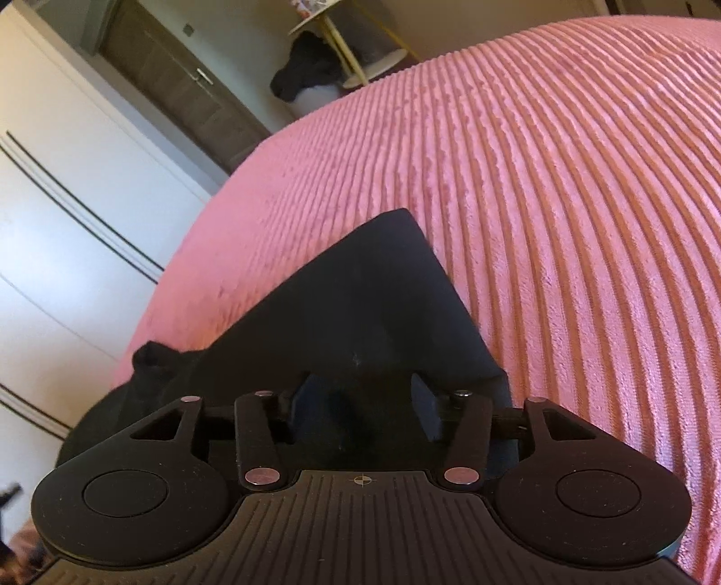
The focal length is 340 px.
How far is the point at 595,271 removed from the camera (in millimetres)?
141

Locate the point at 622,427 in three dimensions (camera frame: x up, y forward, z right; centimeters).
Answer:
(-4.9, 10.0, 10.3)

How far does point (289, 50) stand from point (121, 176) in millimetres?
1444

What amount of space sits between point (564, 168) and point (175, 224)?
1.497 meters

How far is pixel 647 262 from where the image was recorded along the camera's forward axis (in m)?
0.122

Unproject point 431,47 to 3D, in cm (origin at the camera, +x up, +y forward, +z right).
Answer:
(146.0, 145.9, 36.6)

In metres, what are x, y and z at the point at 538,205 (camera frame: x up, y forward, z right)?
(0.062, 0.182, 0.106)

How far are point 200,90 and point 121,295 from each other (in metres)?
2.102

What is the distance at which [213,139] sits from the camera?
2.678 m

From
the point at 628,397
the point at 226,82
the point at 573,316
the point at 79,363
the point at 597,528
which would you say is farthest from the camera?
the point at 226,82

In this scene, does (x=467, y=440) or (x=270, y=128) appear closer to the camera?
(x=467, y=440)

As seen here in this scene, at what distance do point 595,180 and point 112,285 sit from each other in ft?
4.883

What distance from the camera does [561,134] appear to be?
19.7 cm

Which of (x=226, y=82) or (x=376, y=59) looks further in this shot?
(x=226, y=82)

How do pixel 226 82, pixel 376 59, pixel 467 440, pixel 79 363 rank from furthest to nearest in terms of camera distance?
pixel 226 82
pixel 376 59
pixel 79 363
pixel 467 440

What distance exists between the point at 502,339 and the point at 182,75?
3142 mm

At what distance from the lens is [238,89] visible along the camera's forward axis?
7.011 ft

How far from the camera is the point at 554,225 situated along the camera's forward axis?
169 mm

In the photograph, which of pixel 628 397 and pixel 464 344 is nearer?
pixel 628 397

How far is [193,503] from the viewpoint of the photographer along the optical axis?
0.157 ft

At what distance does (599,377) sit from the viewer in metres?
0.118

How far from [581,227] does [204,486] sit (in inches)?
7.92

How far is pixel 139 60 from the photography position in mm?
1824
